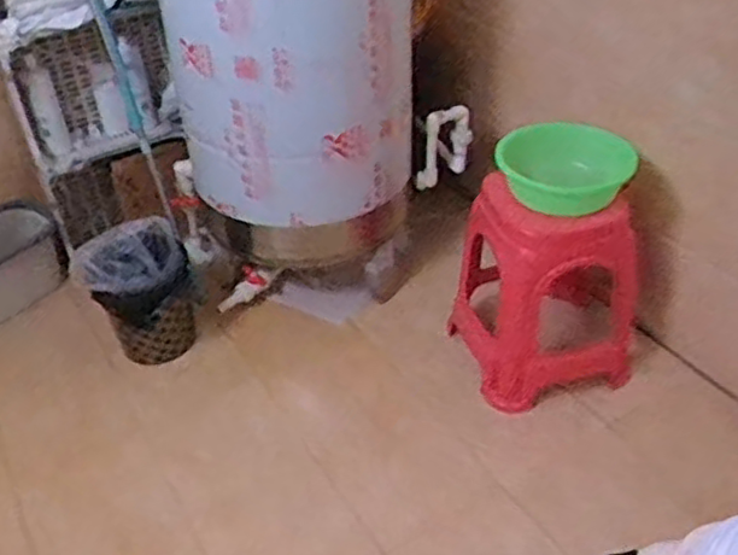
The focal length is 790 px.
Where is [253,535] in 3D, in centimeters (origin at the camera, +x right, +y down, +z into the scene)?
(-21.9, 48.9, 149.7)

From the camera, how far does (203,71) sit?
1.661 metres

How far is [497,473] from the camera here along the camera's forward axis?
1627 millimetres

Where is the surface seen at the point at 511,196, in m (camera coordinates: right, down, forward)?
(0.293, -0.167, 1.618)

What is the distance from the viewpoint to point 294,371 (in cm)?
190.4

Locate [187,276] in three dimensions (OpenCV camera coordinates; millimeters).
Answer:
(-456, -2, 1982)

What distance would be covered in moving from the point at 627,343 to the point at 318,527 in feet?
2.586

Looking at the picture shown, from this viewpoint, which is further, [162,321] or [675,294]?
[162,321]

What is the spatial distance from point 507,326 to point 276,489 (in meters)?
0.650

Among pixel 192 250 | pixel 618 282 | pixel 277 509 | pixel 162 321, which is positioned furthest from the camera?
pixel 192 250

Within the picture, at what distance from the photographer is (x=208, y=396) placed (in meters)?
1.894

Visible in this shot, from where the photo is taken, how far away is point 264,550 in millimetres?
1485

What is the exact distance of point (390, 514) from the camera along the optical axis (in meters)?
1.543

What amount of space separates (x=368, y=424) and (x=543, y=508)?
38.9cm

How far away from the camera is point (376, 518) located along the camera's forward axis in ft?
5.043

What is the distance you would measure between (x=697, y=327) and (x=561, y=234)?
0.374 metres

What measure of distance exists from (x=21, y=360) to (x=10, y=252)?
0.291 meters

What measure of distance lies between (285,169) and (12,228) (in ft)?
2.595

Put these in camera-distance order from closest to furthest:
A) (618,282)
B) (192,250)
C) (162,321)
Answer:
(618,282) → (162,321) → (192,250)

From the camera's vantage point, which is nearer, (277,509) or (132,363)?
(277,509)

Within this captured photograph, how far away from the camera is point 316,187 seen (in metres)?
1.785

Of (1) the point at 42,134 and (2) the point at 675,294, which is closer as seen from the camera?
(2) the point at 675,294

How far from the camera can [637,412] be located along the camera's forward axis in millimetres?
1721
